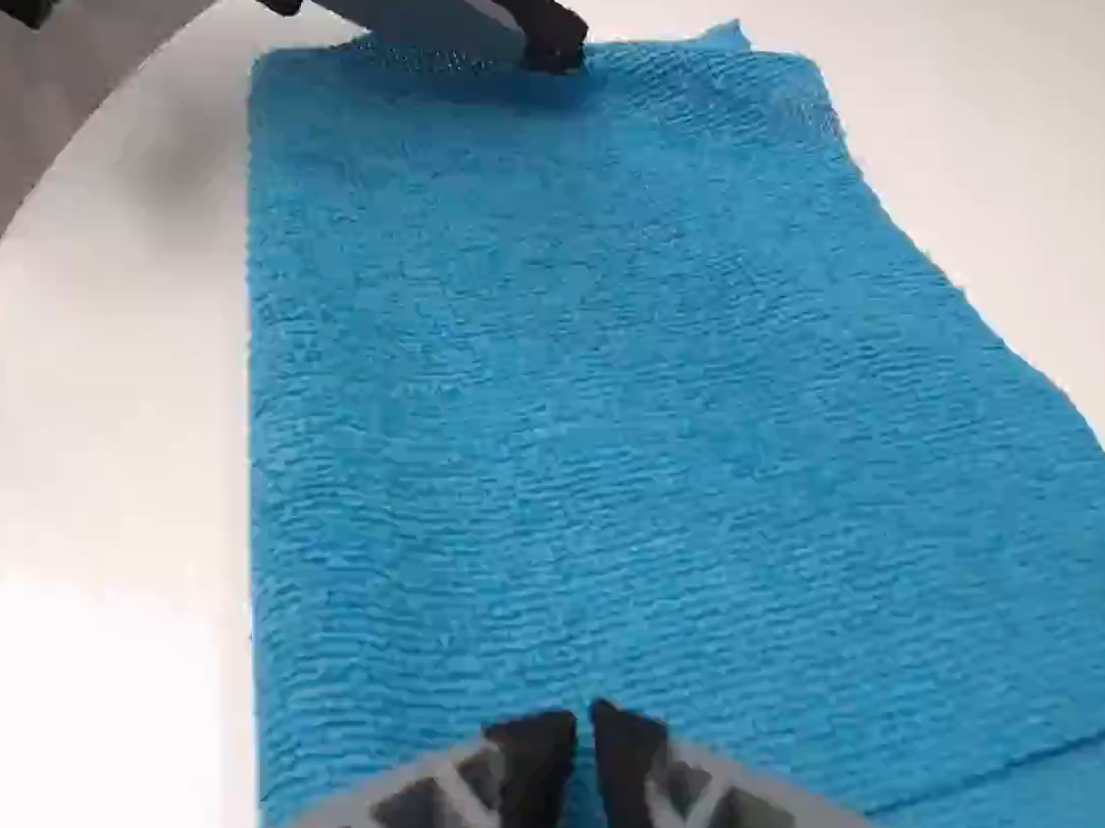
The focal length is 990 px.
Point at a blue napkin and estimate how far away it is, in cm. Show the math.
Position in the image: (626, 409)
Opposite edges: (252, 456), (1097, 444)
Apparent size = √((1097 − 252)² + (456 − 444)²) = 845 px
True size ≈ 14.9 cm
Depth = focal length × true size / apparent size = 990 × 14.9 / 845 = 17.5 cm
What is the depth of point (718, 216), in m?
0.225
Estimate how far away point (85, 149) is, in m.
0.246
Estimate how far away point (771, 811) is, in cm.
9.0
